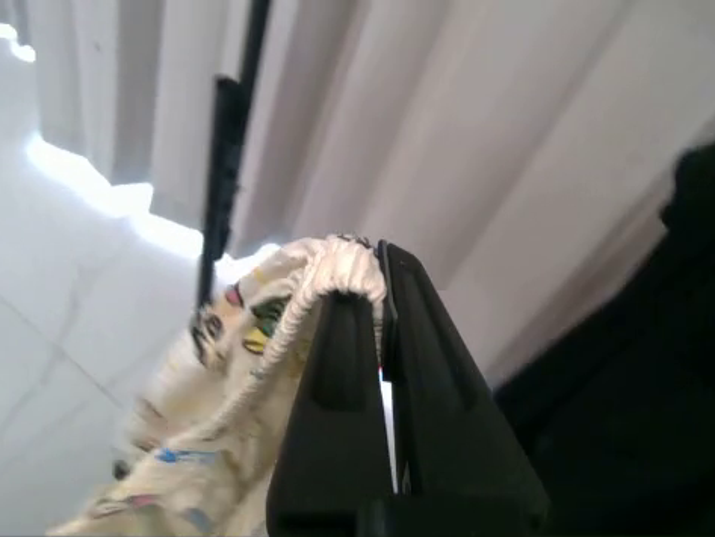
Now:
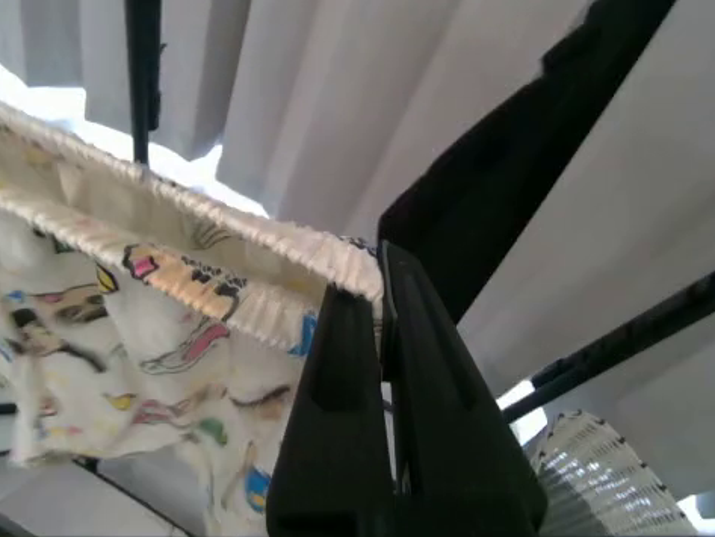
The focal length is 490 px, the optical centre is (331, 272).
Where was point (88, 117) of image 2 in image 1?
[152, 211]
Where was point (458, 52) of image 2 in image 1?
[543, 178]
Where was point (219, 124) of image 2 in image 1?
[275, 226]
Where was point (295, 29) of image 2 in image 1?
[367, 145]
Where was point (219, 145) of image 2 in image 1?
[272, 244]
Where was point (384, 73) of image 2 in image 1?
[460, 193]
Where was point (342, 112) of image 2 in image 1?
[411, 227]
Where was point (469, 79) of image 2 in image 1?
[553, 205]
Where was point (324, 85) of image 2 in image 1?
[394, 199]
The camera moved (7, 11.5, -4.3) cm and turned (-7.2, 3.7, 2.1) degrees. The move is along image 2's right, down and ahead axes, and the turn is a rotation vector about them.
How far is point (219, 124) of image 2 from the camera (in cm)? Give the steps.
Match in image 1: (275, 226)
Lens distortion: small
With the camera's turn undone = (275, 226) rotated by (7.2, -3.7, -2.1) degrees = (238, 165)
Parallax in y = 165 − 124 = 41 px
Pixels from centre = 165 − 272 = -107 px
Depth = (focal length × move down − pixels from centre × move ahead) ÷ parallax = (490 × 11.5 − (-107) × (-4.3)) ÷ 41 = (5635 − 460.1) ÷ 41 = 5174.9 ÷ 41 = 126.2 cm
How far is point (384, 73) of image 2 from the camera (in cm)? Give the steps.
Match in image 1: (460, 193)
Lens distortion: small
With the camera's turn undone = (460, 193) rotated by (7.2, -3.7, -2.1) degrees = (426, 126)
Parallax in y = 126 − 73 = 53 px
Pixels from centre = 126 − 272 = -146 px
Depth = (focal length × move down − pixels from centre × move ahead) ÷ parallax = (490 × 11.5 − (-146) × (-4.3)) ÷ 53 = (5635 − 627.8) ÷ 53 = 5007.2 ÷ 53 = 94.5 cm
